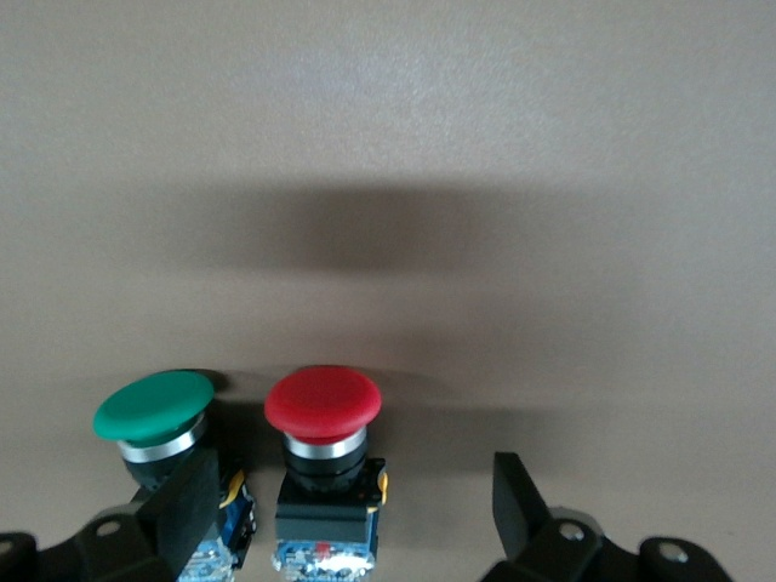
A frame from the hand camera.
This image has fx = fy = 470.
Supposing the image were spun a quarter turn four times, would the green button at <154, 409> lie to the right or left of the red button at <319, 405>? left
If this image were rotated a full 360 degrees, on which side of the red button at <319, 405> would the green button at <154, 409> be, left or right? left
